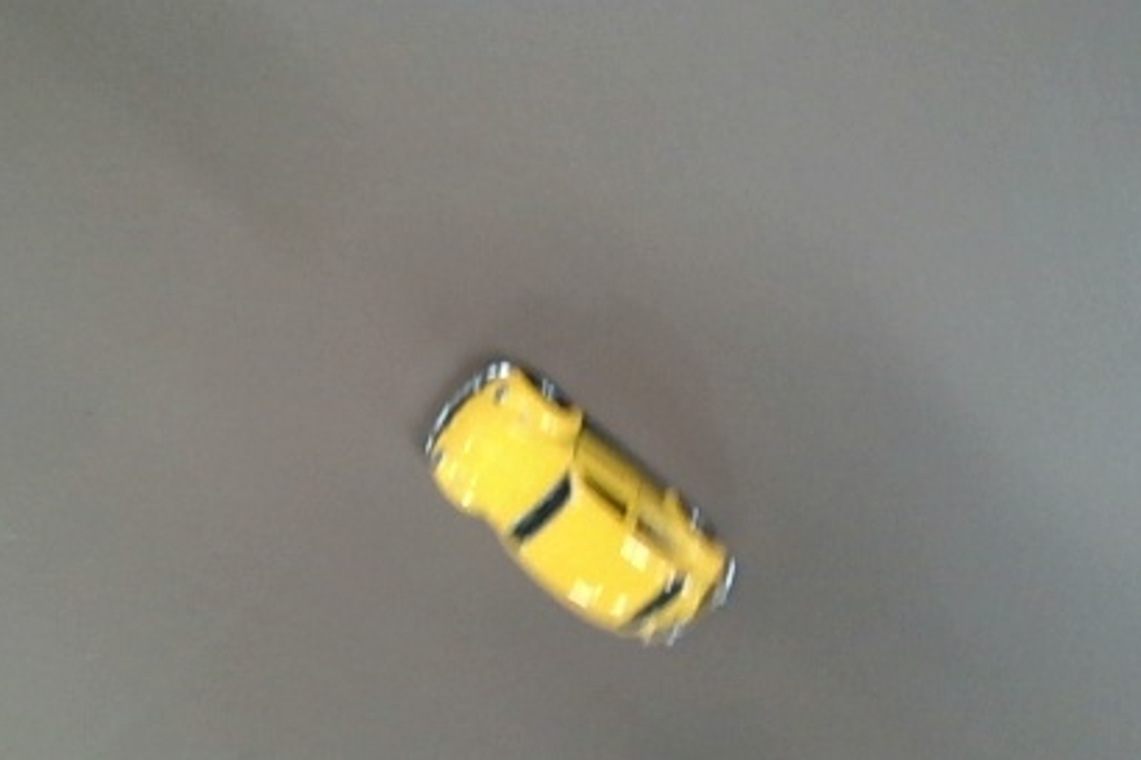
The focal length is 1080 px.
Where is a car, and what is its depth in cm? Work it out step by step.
Location: (616, 544)
Edge pixels: (450, 401), (699, 616)
Size in the image = √((699 − 450)² + (616 − 401)²) = 329 px
Physical size ≈ 11.0 cm
Depth = focal length × physical size / size in the image = 1080 × 11.0 / 329 = 36.1 cm
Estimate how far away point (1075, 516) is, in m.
0.350
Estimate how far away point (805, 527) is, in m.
0.364
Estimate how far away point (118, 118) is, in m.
0.327
